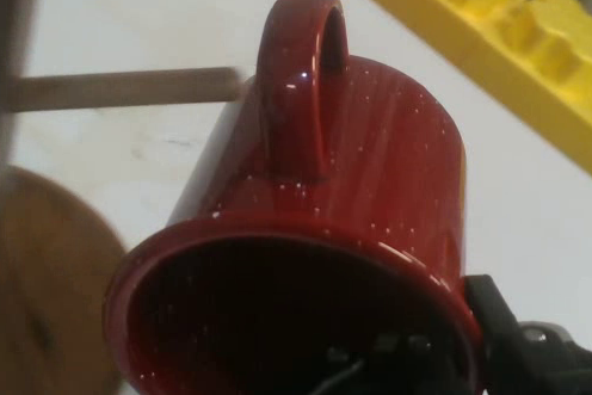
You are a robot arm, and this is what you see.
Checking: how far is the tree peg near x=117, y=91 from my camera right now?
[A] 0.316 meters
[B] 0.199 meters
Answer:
B
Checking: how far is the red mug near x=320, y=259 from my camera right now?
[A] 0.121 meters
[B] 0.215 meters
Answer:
B
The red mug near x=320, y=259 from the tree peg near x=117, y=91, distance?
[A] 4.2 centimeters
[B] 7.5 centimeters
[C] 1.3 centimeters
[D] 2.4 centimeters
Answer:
B
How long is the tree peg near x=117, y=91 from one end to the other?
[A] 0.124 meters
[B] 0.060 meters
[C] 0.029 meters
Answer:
B
